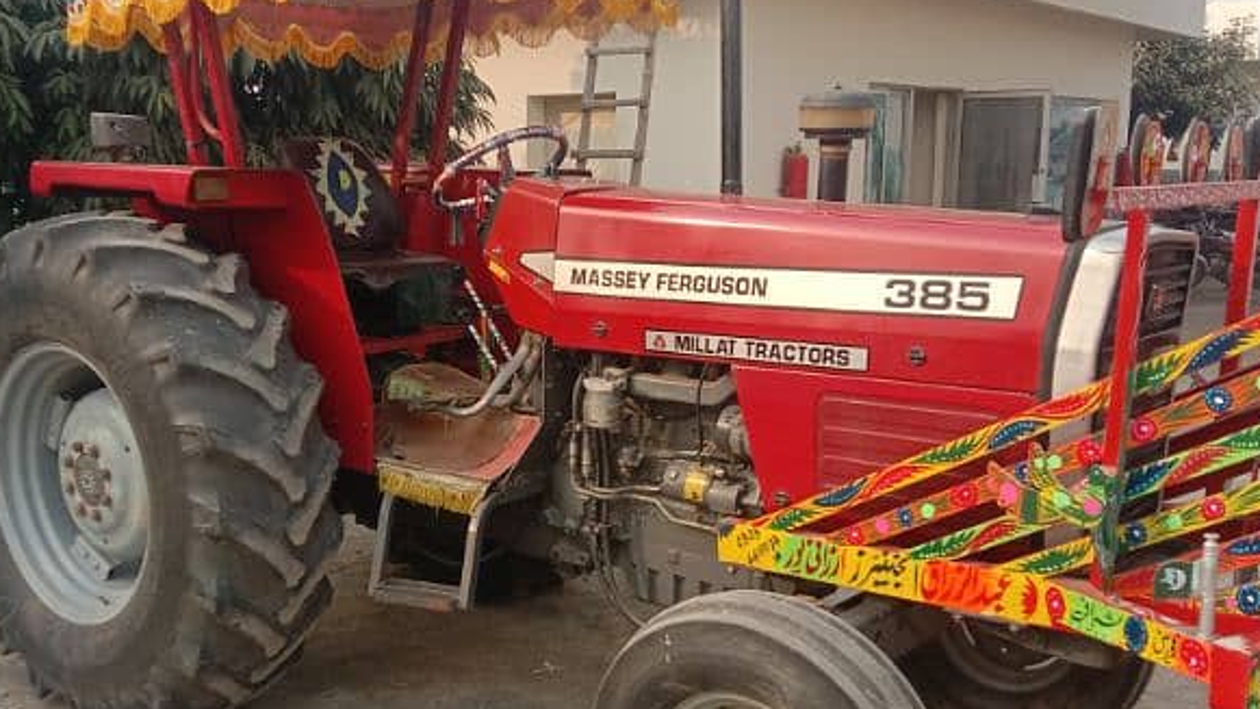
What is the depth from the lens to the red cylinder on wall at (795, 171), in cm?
528.5
